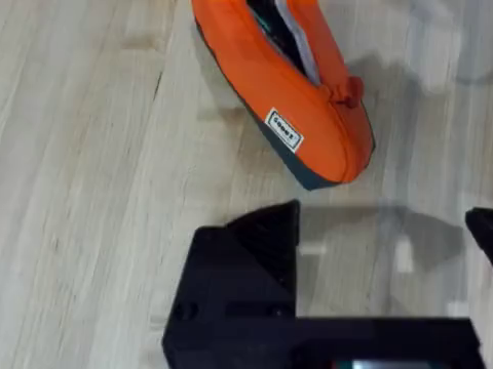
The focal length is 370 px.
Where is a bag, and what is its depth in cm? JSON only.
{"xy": [294, 92], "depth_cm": 27.4}
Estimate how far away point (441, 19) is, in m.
0.368
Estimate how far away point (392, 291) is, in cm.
32.5
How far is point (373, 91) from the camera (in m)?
0.357
